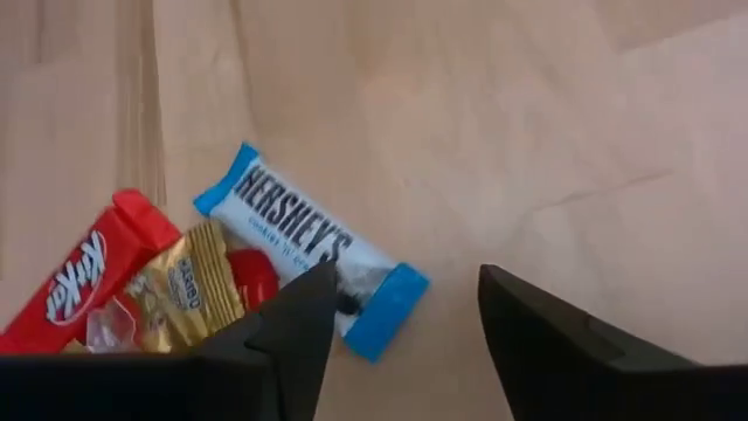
- With y measured upward from the image's bottom edge, which of the gold packet seen at column 180, row 302 or the red wrapper seen at column 131, row 233 comes first when sorting by y descending?
- the red wrapper
- To keep the red wrapper seen at column 131, row 233 in view, which half of the photo should you cover, the right or left?
- right
- Rotating the image by a full turn, which half holds the gold packet seen at column 180, row 302, left or right?
- left
